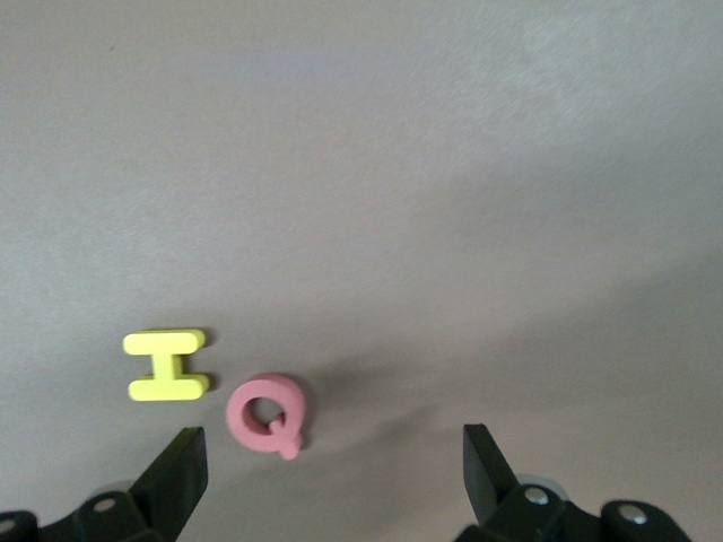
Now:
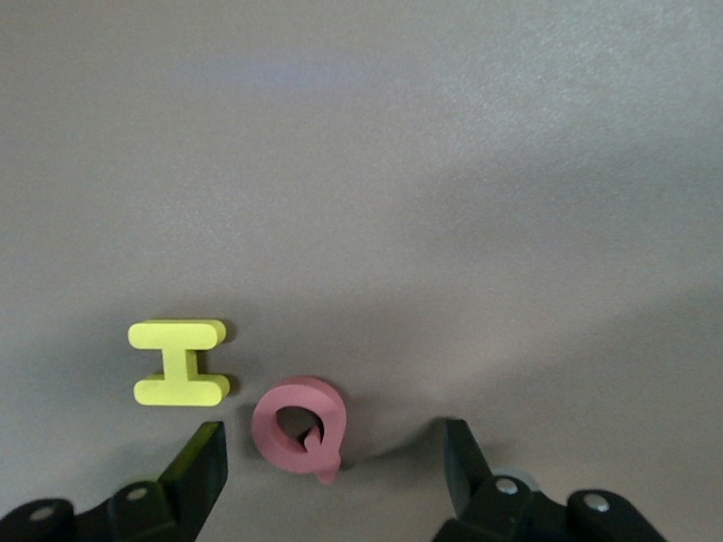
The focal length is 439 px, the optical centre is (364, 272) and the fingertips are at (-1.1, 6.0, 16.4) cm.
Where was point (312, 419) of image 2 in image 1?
[277, 406]
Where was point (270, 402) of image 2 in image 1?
[242, 395]
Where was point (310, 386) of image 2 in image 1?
[275, 381]
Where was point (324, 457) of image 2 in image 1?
[287, 438]
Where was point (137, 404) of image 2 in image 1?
[131, 401]
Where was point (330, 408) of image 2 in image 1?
[291, 398]
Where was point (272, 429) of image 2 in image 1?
[243, 416]
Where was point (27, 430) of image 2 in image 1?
[37, 427]
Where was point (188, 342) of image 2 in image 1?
[173, 348]
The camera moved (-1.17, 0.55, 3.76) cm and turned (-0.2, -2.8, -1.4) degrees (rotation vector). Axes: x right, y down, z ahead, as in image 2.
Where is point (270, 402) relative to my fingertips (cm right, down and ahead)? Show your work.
In image 1: (242, 395)
Lens distortion: small
Without the rotation = (242, 395) rotated by (0.2, 2.8, 1.4) degrees = (262, 389)
Disparity in y = 389 − 402 = -13 px
Pixels from centre = 389 − 272 = 117 px
Depth = (focal length × move down − pixels from centre × move ahead) / disparity = (439 × 0.55 − 117 × 3.76) / (-13) = (241.45 − 439.92) / (-13) = -198.47 / (-13) = 15.3 cm
Right of the camera = (x − centre x) × depth / focal length = (270 − 364) × 15.3 / 439 = -3.3 cm
Down from the camera = (y − centre y) × depth / focal length = (402 − 272) × 15.3 / 439 = 4.5 cm
Offset = (right, down, depth) − fingertips = (-3.3, 4.5, 15.3) − (-1.1, 6.0, 16.4) = (-2.2, -1.5, -1.1) cm
Would closing now pinch that exact spot? maybe
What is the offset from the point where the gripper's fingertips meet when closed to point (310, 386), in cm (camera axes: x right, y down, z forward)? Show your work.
In image 1: (275, 381)
Lens distortion: small, but the point shifts too little to triangulate reliably
Depth by eye ≈ 14.5 cm
Right of the camera = (x − centre x) × depth / focal length = (310 − 364) × 14.5 / 439 = -1.8 cm
Down from the camera = (y − centre y) × depth / focal length = (386 − 272) × 14.5 / 439 = 3.8 cm
Offset = (right, down, depth) − fingertips = (-1.8, 3.8, 14.5) − (-1.1, 6.0, 16.4) = (-0.7, -2.2, -1.9) cm
Would closing now pinch that exact spot? no
